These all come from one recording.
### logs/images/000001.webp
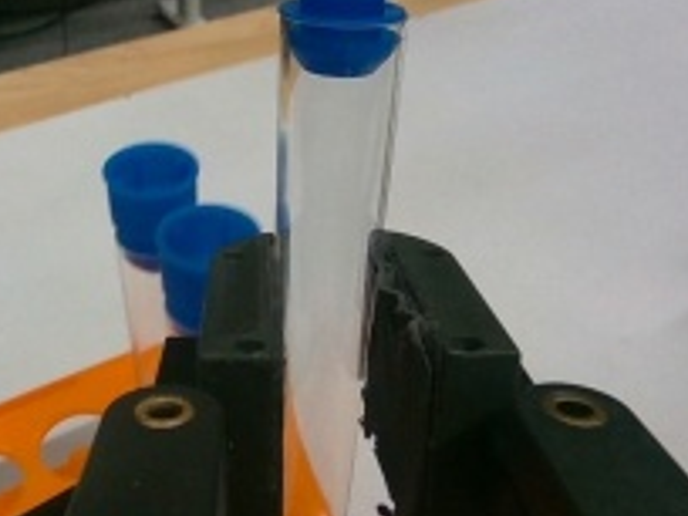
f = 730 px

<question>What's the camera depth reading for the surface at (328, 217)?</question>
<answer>The camera is 3.1 inches from the surface at (328, 217).</answer>
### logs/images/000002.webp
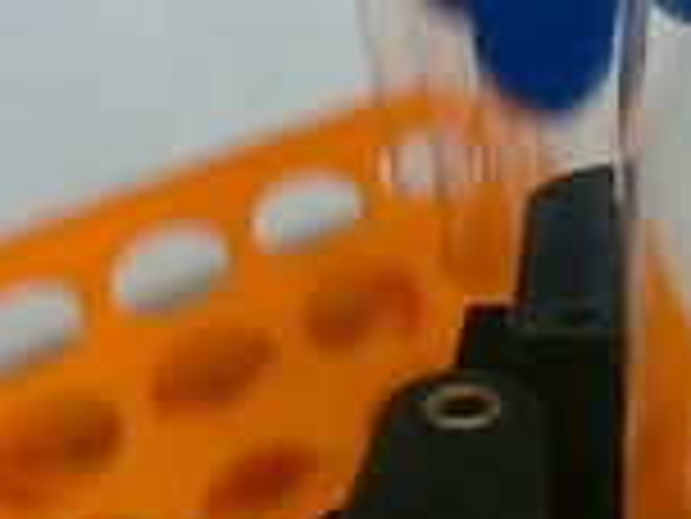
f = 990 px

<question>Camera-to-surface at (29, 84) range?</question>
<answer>It's 10.9 inches away.</answer>
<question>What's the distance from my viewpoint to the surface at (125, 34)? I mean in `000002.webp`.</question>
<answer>11.3 inches, roughly.</answer>
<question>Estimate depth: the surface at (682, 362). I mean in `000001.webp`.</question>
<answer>About 10.4 inches.</answer>
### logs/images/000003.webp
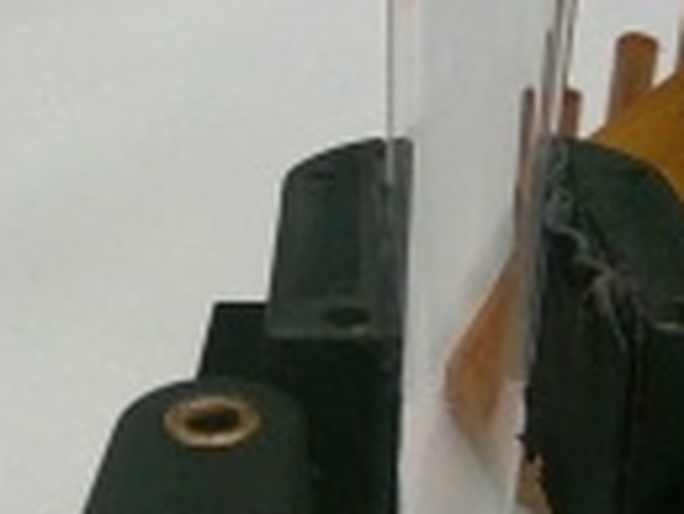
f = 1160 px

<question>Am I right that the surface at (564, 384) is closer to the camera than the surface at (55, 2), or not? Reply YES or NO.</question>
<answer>YES</answer>
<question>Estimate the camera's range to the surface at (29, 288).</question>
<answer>Its depth is about 12.1 inches.</answer>
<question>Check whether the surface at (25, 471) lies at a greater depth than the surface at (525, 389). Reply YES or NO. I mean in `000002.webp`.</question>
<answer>YES</answer>
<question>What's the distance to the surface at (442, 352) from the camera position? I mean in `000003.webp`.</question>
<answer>Looks like 3.5 inches.</answer>
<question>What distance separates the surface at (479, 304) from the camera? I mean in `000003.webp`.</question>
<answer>Depth: 3.4 inches.</answer>
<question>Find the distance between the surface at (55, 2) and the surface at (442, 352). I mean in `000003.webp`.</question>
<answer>That's roughly 14.2 inches.</answer>
